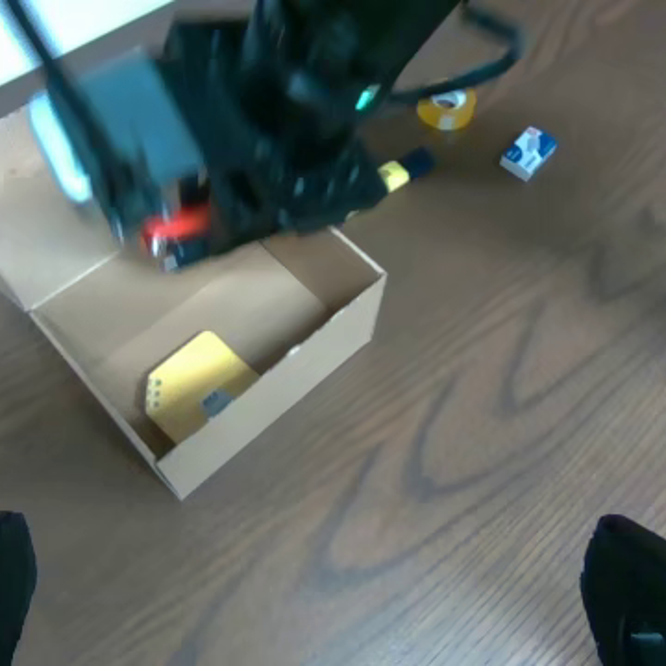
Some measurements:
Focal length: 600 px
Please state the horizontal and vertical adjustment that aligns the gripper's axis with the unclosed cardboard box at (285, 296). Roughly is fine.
To line the gripper up with the unclosed cardboard box at (285, 296) in its own frame, it should move 2 cm left and 12 cm down.
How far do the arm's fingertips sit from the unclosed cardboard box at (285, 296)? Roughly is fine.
From the end effector fingertips to the unclosed cardboard box at (285, 296) it is 41 cm.
